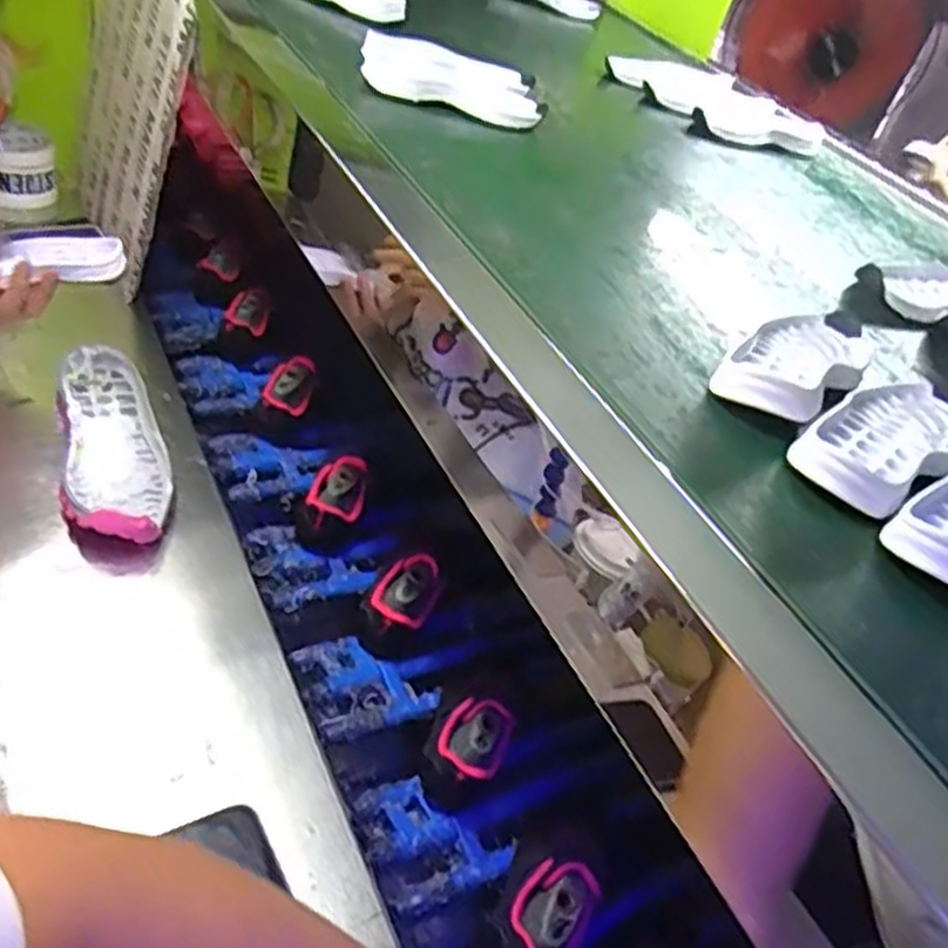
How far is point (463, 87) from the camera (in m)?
0.77
